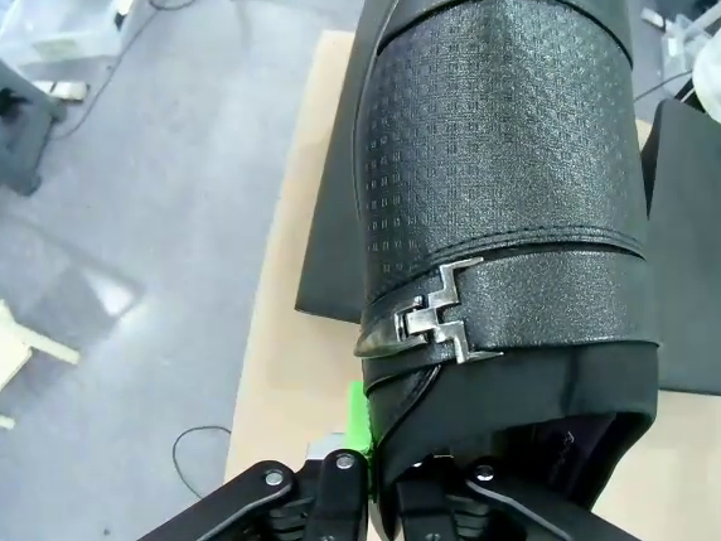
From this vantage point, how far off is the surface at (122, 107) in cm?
132 centimeters.
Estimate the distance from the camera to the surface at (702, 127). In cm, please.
31 centimeters.
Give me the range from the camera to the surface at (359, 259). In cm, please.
31 centimeters.
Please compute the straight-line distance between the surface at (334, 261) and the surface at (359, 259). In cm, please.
2 centimeters.
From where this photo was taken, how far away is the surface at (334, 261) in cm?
31 centimeters.
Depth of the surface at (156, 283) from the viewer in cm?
124 centimeters.
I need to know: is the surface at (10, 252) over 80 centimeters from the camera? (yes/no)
Yes.
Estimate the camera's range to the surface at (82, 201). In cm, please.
126 centimeters.
